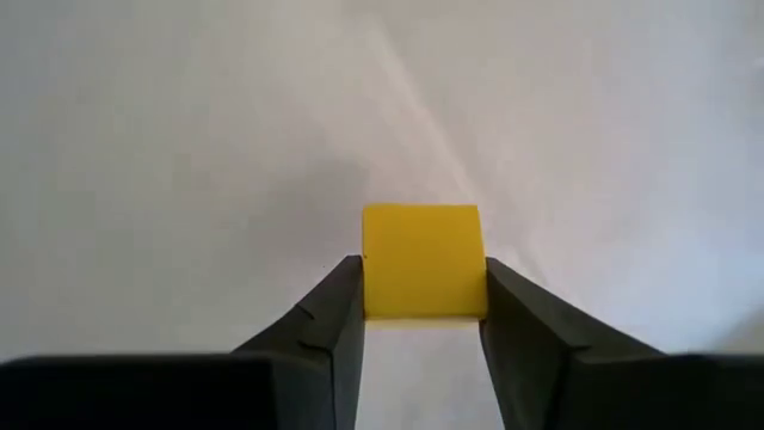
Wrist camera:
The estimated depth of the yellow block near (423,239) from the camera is 3.8 inches.
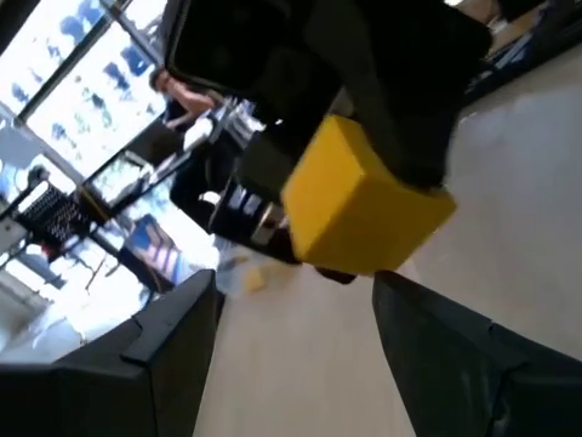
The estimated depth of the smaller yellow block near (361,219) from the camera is 3.8 inches.
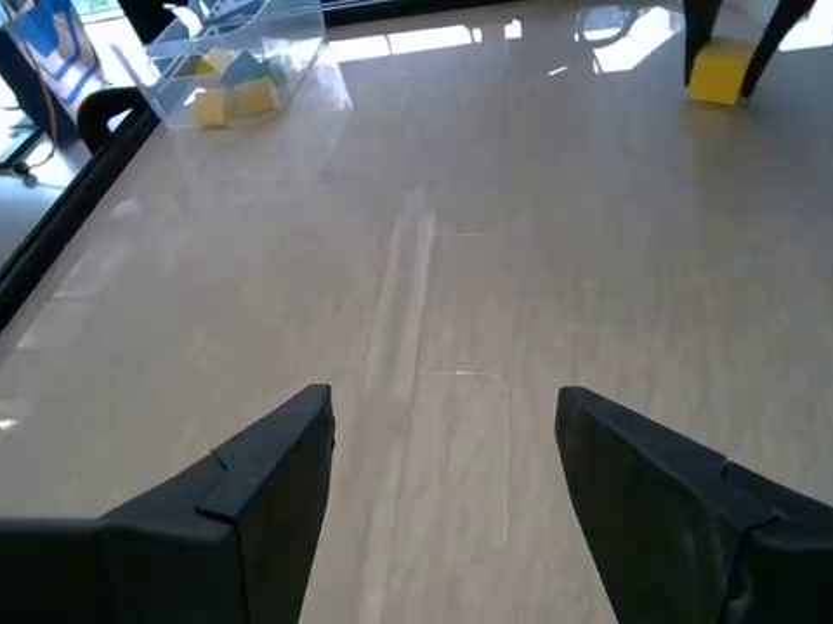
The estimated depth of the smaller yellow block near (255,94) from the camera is 18.8 inches.
